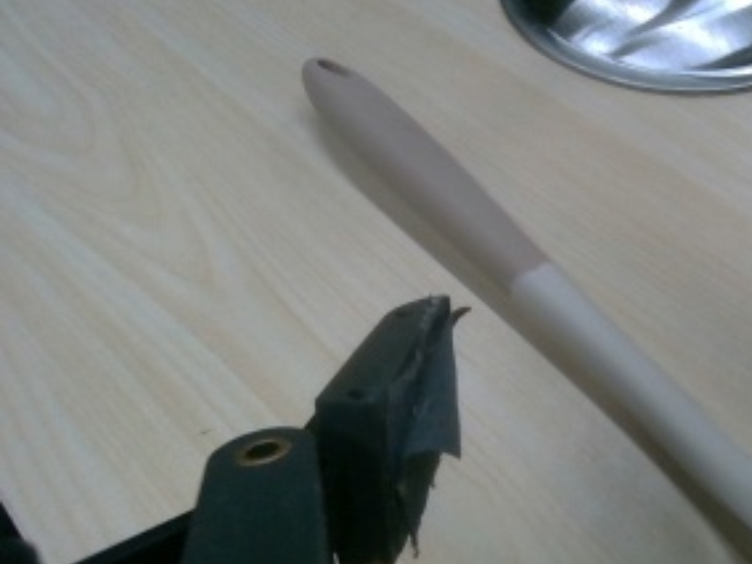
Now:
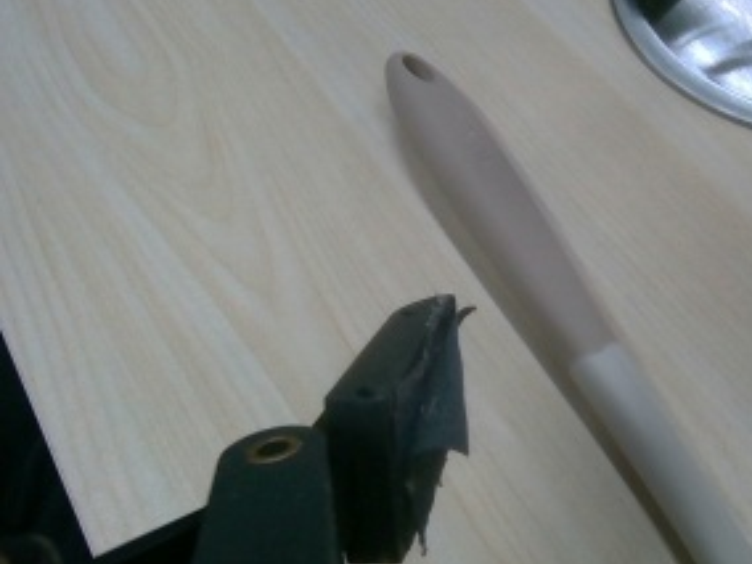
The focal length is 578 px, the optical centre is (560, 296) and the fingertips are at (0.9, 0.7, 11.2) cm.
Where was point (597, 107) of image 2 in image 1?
[503, 90]
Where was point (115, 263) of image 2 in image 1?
[42, 275]
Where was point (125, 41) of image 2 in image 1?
[39, 87]
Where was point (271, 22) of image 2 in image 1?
[186, 55]
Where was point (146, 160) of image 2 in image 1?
[68, 183]
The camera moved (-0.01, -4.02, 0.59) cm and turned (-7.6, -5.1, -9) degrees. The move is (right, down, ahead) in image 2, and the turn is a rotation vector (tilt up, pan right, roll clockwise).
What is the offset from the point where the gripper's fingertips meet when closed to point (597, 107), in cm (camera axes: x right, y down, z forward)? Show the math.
Same point in image 1: (503, 90)
Lens distortion: small
Without the rotation = (503, 90) rotated by (7.6, 5.1, 9) degrees = (594, -3)
Disparity in y = -3 - 107 = -110 px
Pixels from centre = -3 - 296 = -299 px
Depth = (focal length * move down - pixels from centre * move ahead) / disparity = (578 * (-4.02) - (-299) * 0.59) / (-110) = (-2323.56 - (-176.41)) / (-110) = -2147.15 / (-110) = 19.5 cm
Right of the camera = (x - centre x) * depth / focal length = (597 - 560) * 19.5 / 578 = 1.2 cm
Down from the camera = (y - centre y) * depth / focal length = (107 - 296) * 19.5 / 578 = -6.4 cm
Offset = (right, down, depth) - fingertips = (1.2, -6.4, 19.5) - (0.9, 0.7, 11.2) = (0.3, -7.1, 8.3) cm
Is that point where the fingertips would close? no
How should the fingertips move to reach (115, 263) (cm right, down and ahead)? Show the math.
Same point in image 1: (42, 275)
Lens distortion: small
Without the rotation = (42, 275) rotated by (7.6, 5.1, 9) degrees = (133, 128)
Disparity in y = 128 - 263 = -135 px
Pixels from centre = 128 - 296 = -168 px
Depth = (focal length * move down - pixels from centre * move ahead) / disparity = (578 * (-4.02) - (-168) * 0.59) / (-135) = (-2323.56 - (-99.12)) / (-135) = -2224.44 / (-135) = 16.5 cm
Right of the camera ~ -12.9 cm
Down from the camera ~ -0.9 cm
Offset = (right, down, depth) - fingertips = (-12.9, -0.9, 16.5) - (0.9, 0.7, 11.2) = (-13.8, -1.6, 5.3) cm
Is that point where the fingertips would close? no
